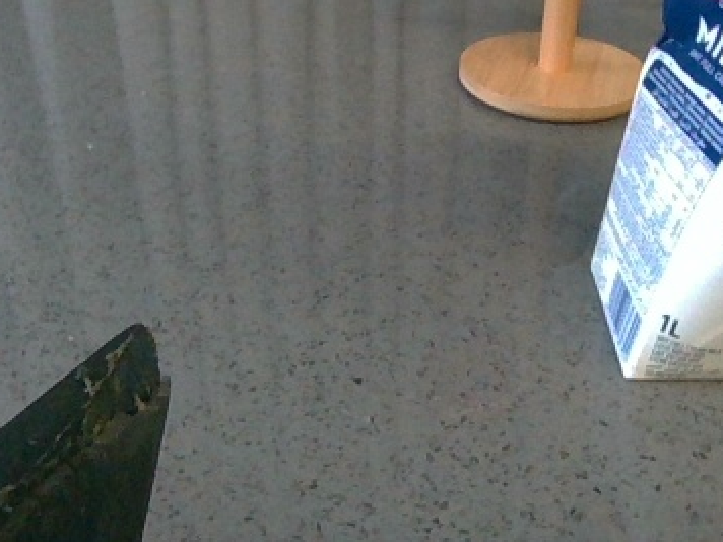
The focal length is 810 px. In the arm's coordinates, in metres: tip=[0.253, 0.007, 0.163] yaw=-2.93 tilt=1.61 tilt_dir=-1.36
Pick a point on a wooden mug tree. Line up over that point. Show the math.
Wooden mug tree: at (555, 74)
Going straight down, the gripper lands: below the picture
Gap right in the picture ≈ 0.089 m
Gap up in the picture ≈ 0.406 m
Picture right, in the arm's axes = (cos(yaw), sin(yaw)) = (cos(-2.93), sin(-2.93)) = (-0.978, -0.210)
Picture up, in the arm's axes = (-sin(yaw), cos(yaw)) = (0.210, -0.978)
Move = gap right * picture right + gap up * picture up = 0.089 * (-0.978, -0.210) + 0.406 * (0.210, -0.978) = (-0.002, -0.416) m
New position = tip + move = (0.253, 0.007) + (-0.002, -0.416) = (0.251, -0.409) m
Length of the move = sqrt((-0.002)^2 + (-0.416)^2) = 0.416 m
Lined up before moving (within 0.02 m)? 0.416 >= 0.02, so no
